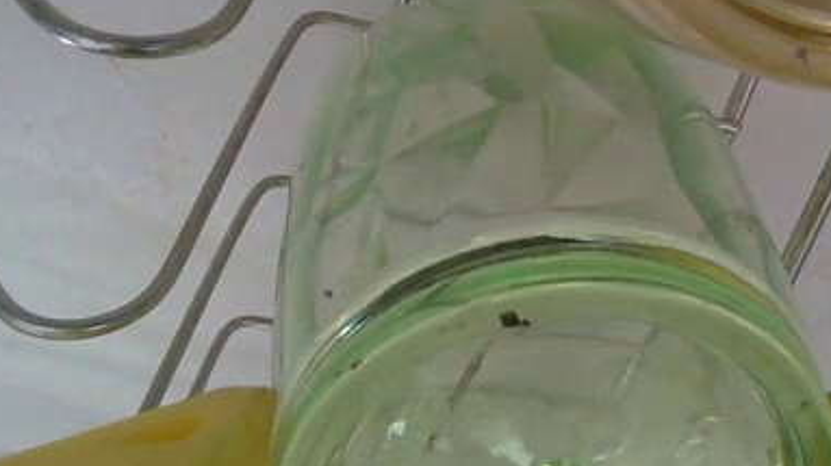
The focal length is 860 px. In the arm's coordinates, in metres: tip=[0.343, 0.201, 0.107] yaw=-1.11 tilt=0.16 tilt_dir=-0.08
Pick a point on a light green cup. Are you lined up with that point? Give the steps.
Light green cup: pixel (552, 454)
Spot straight below the gripper: (548, 432)
Offset right in the image ≈ -0.001 m
Offset up in the image ≈ 0.007 m, ignoring height (the point only appears below the landing spot because of the viewpoint)
Image right, in the arm's axes = (cos(yaw), sin(yaw)) = (cos(-1.11), sin(-1.11)) = (0.445, -0.896)
Image up, in the arm's axes = (-sin(yaw), cos(yaw)) = (0.896, 0.445)
Move = offset right × image right + offset up × image up = -0.001 × (0.445, -0.896) + 0.007 × (0.896, 0.445) = (0.006, 0.004) m
New position = tip + move = (0.343, 0.201) + (0.006, 0.004) = (0.349, 0.205) m
Distance to move = √(0.006² + 0.004²) = 0.007 m
Lined up (within 0.02 m)? 0.007 < 0.02, so yes
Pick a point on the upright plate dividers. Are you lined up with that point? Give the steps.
Upright plate dividers: pixel (107, 42)
Spot straight below the gripper: (548, 432)
Offset right in the image ≈ -0.078 m
Offset up in the image ≈ 0.024 m
Image right, in the arm's axes = (cos(yaw), sin(yaw)) = (cos(-1.11), sin(-1.11)) = (0.445, -0.896)
Image up, in the arm's axes = (-sin(yaw), cos(yaw)) = (0.896, 0.445)
Move = offset right × image right + offset up × image up = -0.078 × (0.445, -0.896) + 0.024 × (0.896, 0.445) = (-0.013, 0.081) m
New position = tip + move = (0.343, 0.201) + (-0.013, 0.081) = (0.330, 0.282) m
Distance to move = √((-0.013)² + 0.081²) = 0.082 m
Lined up (within 0.02 m)? 0.082 ≥ 0.02, so no
